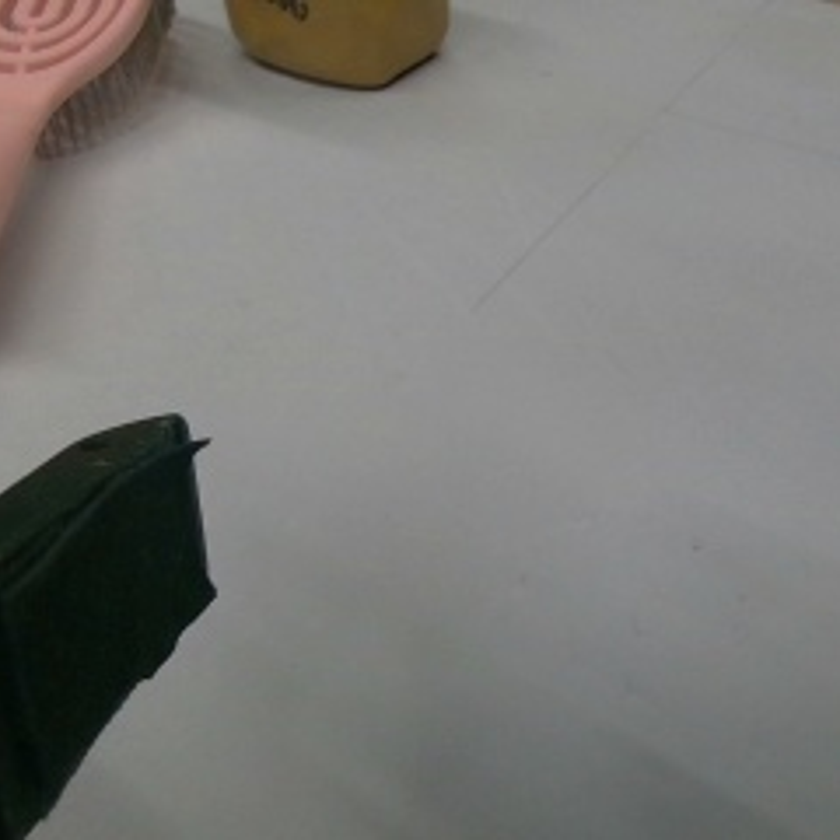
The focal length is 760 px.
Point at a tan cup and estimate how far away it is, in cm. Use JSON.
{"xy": [344, 43], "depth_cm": 26.7}
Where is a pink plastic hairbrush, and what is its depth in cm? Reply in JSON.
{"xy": [43, 61], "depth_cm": 23.2}
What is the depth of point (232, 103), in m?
0.273
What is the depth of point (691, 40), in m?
0.322
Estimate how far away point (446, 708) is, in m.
0.126
